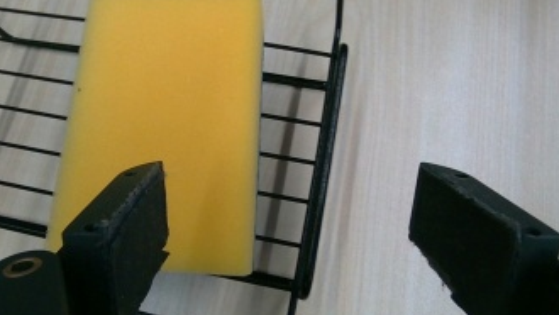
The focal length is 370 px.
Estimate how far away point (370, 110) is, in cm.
19.7
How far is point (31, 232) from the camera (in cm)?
18.8
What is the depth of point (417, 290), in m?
0.173
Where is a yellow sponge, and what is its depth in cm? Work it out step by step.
Location: (166, 100)
Edges: (70, 119), (258, 131)
Size in the image = sqrt((258 - 70)^2 + (131 - 119)^2) = 188 px
True size ≈ 6.9 cm
Depth = focal length * true size / size in the image = 370 * 6.9 / 188 = 13.6 cm
